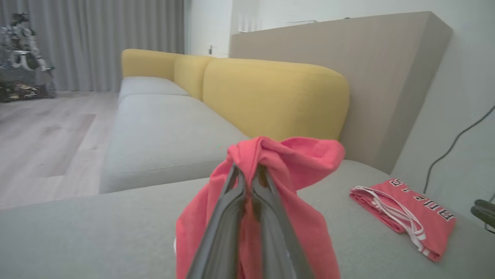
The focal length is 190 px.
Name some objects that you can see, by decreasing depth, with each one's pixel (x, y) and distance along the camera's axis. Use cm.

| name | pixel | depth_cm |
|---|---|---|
| gray curtain | [84, 40] | 265.3 |
| yellow and gray sofa | [178, 116] | 91.6 |

